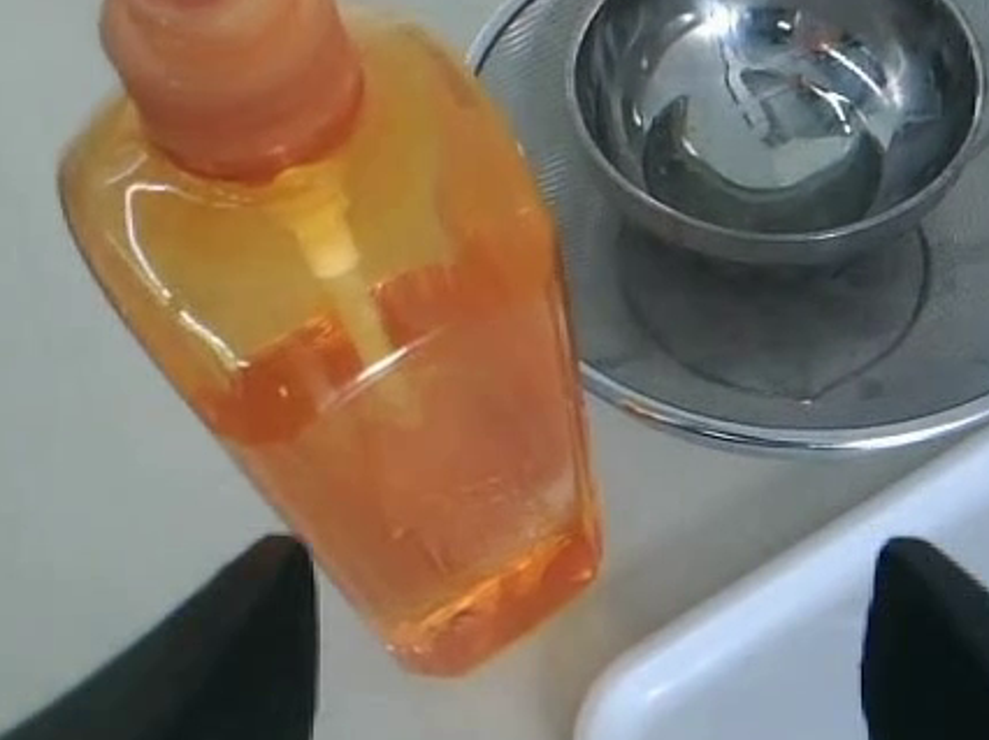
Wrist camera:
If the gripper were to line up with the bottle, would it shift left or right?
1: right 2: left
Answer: 2
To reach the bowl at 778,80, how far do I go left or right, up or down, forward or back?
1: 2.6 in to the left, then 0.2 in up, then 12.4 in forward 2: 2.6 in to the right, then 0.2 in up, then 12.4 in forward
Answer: 2
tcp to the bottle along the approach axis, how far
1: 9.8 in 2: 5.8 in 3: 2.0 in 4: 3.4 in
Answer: 4
